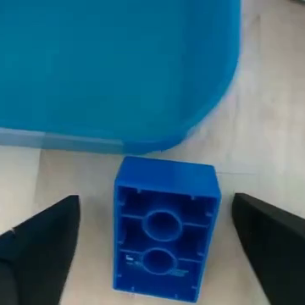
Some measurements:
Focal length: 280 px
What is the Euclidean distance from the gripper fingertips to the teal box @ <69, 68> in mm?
73mm.
